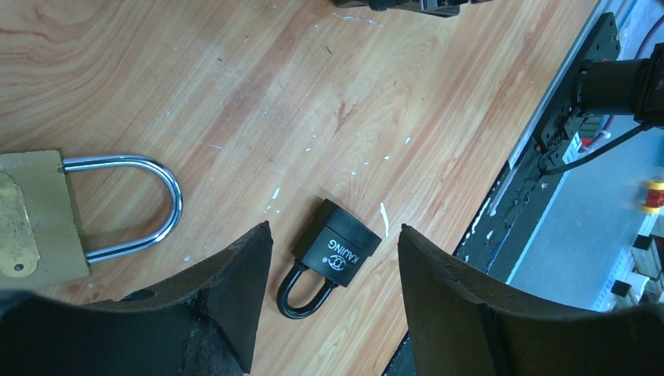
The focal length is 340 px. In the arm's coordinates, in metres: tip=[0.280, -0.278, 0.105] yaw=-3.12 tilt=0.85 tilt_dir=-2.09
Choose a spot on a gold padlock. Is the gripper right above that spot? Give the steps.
Gold padlock: at (31, 215)
Where the gripper would land: (263, 192)
Offset right in the image: about -0.117 m
Offset up in the image: about 0.004 m
Image right, in the arm's axes = (cos(yaw), sin(yaw)) = (cos(-3.12), sin(-3.12)) = (-1.000, -0.022)
Image up, in the arm's axes = (-sin(yaw), cos(yaw)) = (0.022, -1.000)
Move = offset right * image right + offset up * image up = -0.117 * (-1.000, -0.022) + 0.004 * (0.022, -1.000) = (0.117, -0.001) m
Target = tip + move = (0.280, -0.278) + (0.117, -0.001) = (0.397, -0.279) m
Distance to move = sqrt(0.117^2 + (-0.001)^2) = 0.117 m
Lined up (within 0.02 m)? 0.117 >= 0.02, so no
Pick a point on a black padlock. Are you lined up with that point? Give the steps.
Black padlock: at (337, 249)
Where the gripper would land: (263, 192)
Offset right in the image: about 0.045 m
Offset up in the image: about -0.041 m
Image right, in the arm's axes = (cos(yaw), sin(yaw)) = (cos(-3.12), sin(-3.12)) = (-1.000, -0.022)
Image up, in the arm's axes = (-sin(yaw), cos(yaw)) = (0.022, -1.000)
Move = offset right * image right + offset up * image up = 0.045 * (-1.000, -0.022) + (-0.041) * (0.022, -1.000) = (-0.046, 0.040) m
Target = tip + move = (0.280, -0.278) + (-0.046, 0.040) = (0.234, -0.238) m
Distance to move = sqrt((-0.046)^2 + 0.040^2) = 0.061 m
Lined up (within 0.02 m)? 0.061 >= 0.02, so no
